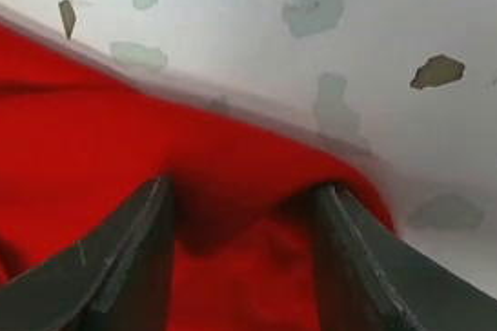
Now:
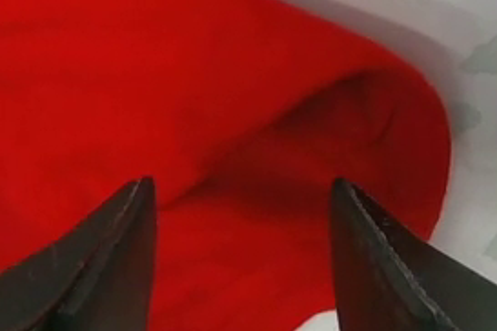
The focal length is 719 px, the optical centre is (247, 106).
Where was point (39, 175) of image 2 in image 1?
hidden
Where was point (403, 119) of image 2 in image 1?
hidden
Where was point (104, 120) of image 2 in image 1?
hidden
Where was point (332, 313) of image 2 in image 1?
out of view
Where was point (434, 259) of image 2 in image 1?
on the gripper
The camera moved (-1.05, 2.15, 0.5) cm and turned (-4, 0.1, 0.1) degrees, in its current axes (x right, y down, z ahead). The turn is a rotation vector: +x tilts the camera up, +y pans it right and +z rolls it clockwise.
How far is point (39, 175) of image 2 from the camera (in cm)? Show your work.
In image 1: hidden, so can't triangulate
Depth by eye ≈ 18.0 cm
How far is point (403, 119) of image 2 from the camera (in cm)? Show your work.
In image 1: hidden, so can't triangulate
Depth by eye ≈ 15.7 cm
